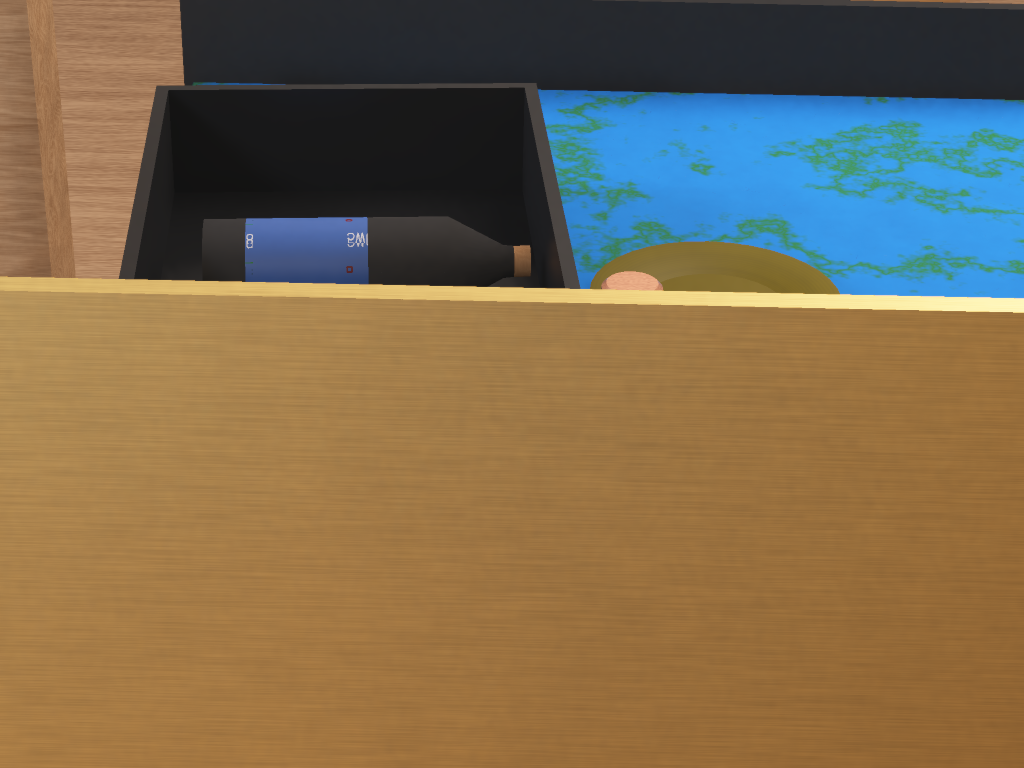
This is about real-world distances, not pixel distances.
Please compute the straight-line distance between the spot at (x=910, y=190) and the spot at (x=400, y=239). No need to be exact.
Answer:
Roughly 2 feet.
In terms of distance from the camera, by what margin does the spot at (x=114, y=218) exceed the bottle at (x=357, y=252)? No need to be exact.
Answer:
Approximately 7 feet.
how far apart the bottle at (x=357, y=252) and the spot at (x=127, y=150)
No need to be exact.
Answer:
Around 8 feet.
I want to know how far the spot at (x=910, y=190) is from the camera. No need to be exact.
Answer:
Roughly 8 feet from the viewpoint.
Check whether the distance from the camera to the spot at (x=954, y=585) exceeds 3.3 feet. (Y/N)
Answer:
Y
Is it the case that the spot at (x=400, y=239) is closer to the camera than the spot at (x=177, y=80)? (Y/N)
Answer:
Y
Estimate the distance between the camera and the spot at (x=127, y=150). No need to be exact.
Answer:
14 feet, roughly.
